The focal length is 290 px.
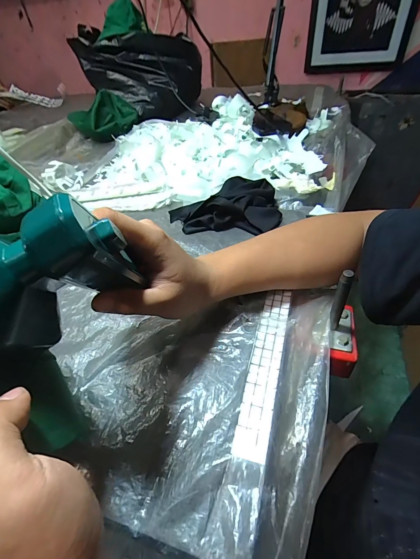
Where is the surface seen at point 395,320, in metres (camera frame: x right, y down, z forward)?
(0.212, 0.047, 0.326)

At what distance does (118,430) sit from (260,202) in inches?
14.66

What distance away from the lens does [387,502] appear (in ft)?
0.963

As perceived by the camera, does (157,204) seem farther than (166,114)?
No

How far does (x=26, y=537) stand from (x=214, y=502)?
0.141 m

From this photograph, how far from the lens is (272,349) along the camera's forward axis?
29.2cm

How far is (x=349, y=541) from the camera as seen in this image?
31.7 centimetres

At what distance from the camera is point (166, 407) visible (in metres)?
0.255

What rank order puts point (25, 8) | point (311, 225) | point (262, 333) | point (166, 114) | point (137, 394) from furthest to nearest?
1. point (25, 8)
2. point (166, 114)
3. point (311, 225)
4. point (262, 333)
5. point (137, 394)

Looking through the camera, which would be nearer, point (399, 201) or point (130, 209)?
point (130, 209)

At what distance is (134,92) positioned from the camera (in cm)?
89.5

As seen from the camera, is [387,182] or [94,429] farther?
[387,182]

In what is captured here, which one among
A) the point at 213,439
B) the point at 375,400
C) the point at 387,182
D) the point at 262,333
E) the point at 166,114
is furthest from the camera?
the point at 387,182

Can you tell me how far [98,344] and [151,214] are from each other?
0.924 ft

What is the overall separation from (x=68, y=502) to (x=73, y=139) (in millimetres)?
943

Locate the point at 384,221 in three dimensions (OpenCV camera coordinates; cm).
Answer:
(20.2, -6.8, 33.1)

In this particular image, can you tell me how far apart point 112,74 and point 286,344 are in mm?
1014

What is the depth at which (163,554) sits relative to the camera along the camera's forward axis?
189 mm

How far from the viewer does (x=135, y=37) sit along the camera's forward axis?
2.834 ft

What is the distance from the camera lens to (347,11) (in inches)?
46.46

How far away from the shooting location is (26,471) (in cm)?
11.0

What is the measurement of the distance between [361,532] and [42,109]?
1.673m

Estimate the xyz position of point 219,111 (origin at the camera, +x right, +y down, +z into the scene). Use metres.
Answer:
(0.022, -0.381, 0.644)
